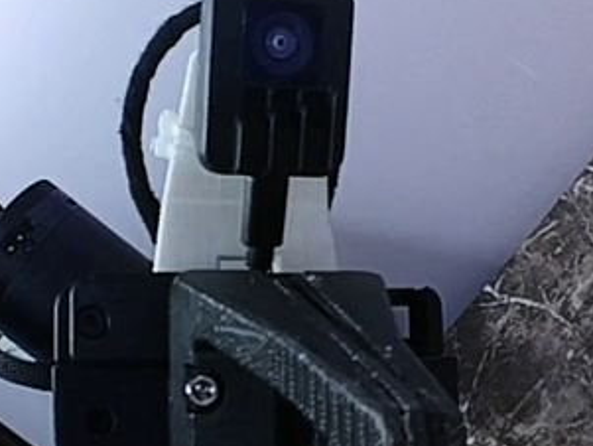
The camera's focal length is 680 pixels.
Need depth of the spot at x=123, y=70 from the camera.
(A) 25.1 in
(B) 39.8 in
A
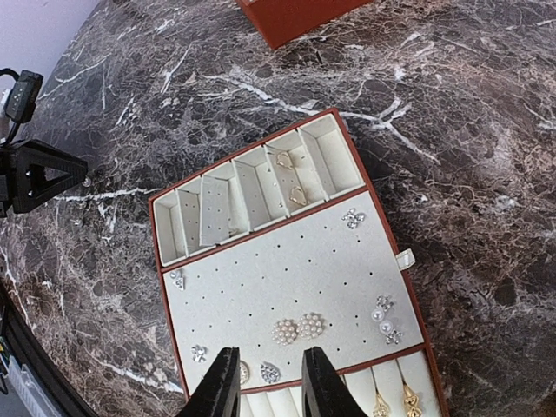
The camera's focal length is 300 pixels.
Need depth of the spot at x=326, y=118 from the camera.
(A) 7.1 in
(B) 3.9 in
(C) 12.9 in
A
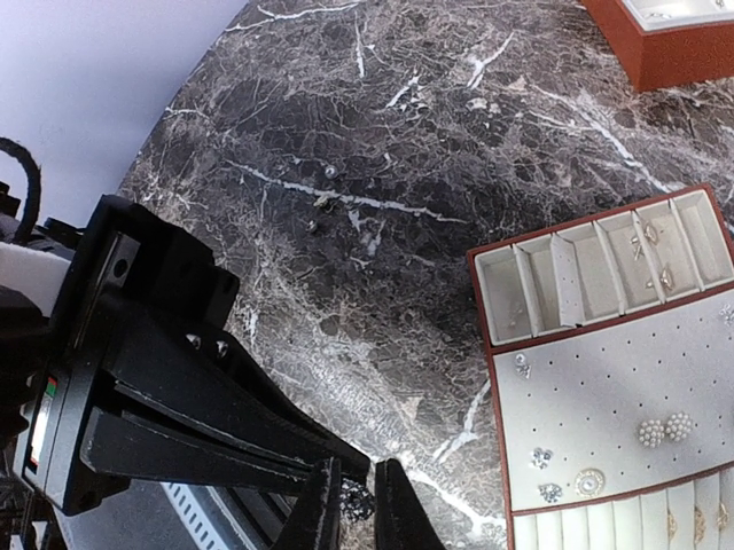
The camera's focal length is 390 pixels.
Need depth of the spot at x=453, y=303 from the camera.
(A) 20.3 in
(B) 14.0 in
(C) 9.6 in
C
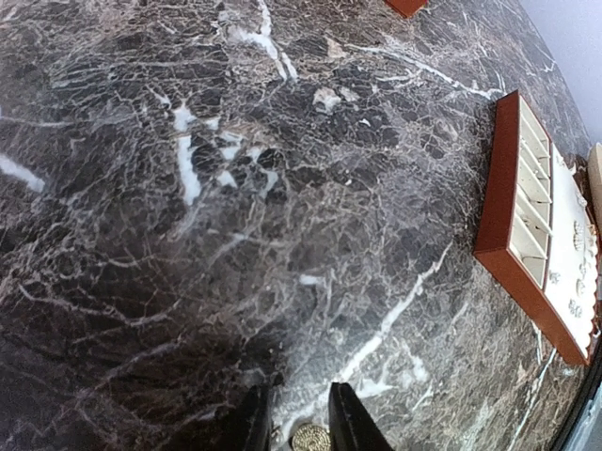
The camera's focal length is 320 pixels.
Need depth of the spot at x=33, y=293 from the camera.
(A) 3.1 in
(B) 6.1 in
A
